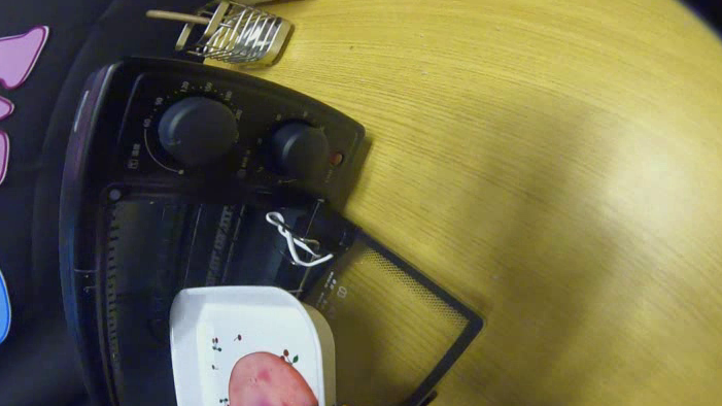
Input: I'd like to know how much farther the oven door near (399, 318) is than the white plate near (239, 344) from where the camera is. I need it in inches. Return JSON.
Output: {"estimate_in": 2.6}
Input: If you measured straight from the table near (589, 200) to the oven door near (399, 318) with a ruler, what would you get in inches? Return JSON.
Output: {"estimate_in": 6.9}
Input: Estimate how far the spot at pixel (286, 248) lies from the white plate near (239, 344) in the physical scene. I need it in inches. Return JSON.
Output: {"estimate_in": 3.3}
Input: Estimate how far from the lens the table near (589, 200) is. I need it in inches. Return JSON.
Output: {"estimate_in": 7.2}
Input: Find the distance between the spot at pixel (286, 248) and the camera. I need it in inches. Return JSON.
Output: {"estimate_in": 9.2}
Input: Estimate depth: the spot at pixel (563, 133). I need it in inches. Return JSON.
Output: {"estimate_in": 7.6}
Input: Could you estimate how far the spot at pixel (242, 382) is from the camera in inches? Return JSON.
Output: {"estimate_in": 6.6}
